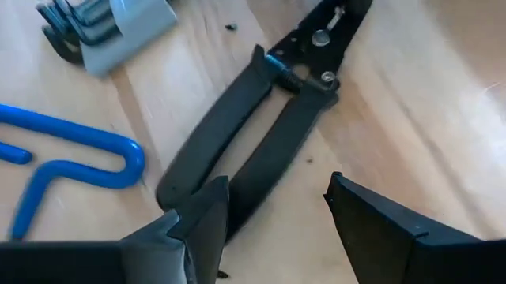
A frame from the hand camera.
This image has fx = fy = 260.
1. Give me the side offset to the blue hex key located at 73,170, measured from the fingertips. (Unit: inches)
Close to 4.1 inches left.
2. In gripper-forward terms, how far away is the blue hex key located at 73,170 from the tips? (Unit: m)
Around 0.021 meters forward.
